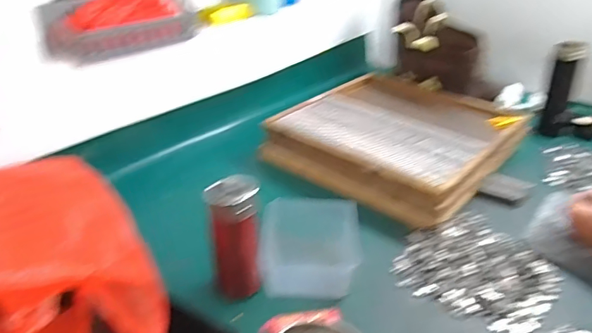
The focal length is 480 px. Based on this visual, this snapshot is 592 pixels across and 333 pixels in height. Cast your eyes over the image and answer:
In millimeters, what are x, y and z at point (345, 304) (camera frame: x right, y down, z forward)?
(67, 188, 648)

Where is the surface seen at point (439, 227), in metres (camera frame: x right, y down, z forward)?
(0.228, 0.097, 0.759)

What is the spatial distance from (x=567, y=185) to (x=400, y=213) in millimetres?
346

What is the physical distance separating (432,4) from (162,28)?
679 mm

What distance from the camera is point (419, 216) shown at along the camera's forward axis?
2.581 feet

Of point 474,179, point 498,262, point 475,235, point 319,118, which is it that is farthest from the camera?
point 319,118

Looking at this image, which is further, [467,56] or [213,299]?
[467,56]

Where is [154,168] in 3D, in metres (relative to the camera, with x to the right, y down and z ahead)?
(-0.293, 0.005, 0.987)

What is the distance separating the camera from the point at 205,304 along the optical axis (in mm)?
628

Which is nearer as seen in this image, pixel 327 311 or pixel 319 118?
pixel 327 311

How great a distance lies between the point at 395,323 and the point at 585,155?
62.5 cm

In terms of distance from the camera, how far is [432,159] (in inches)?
33.23

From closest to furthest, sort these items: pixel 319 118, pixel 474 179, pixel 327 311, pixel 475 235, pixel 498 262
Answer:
1. pixel 327 311
2. pixel 498 262
3. pixel 475 235
4. pixel 474 179
5. pixel 319 118

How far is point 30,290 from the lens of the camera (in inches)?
20.81

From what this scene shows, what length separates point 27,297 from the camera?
0.53 meters

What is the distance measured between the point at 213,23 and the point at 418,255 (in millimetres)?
638

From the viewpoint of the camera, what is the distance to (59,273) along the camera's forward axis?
555 mm

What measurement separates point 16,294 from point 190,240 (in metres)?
0.25

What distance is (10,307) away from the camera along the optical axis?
51.0 centimetres

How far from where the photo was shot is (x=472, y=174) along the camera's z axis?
2.701ft

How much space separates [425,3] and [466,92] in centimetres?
27.5

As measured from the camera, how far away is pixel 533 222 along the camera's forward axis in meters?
0.81

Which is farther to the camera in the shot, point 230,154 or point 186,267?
point 230,154
